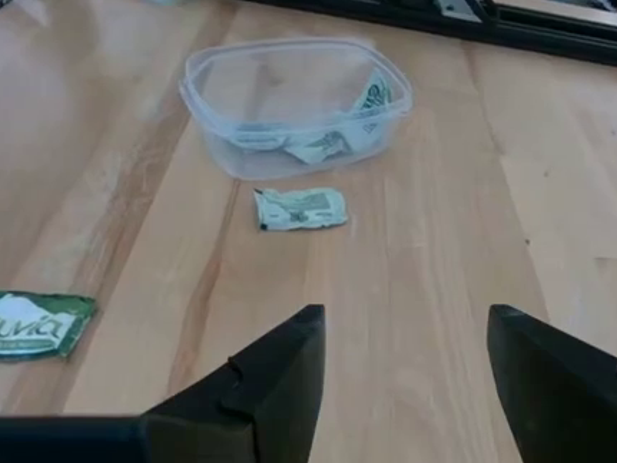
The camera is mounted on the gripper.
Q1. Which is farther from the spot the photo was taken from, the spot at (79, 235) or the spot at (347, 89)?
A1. spot at (347, 89)

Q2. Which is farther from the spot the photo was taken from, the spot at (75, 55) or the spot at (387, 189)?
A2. spot at (75, 55)

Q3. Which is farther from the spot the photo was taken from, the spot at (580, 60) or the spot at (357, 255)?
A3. spot at (580, 60)

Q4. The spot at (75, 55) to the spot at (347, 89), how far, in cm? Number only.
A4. 21.5

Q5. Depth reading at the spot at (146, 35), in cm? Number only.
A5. 42.2

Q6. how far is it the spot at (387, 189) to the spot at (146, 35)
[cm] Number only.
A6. 26.2

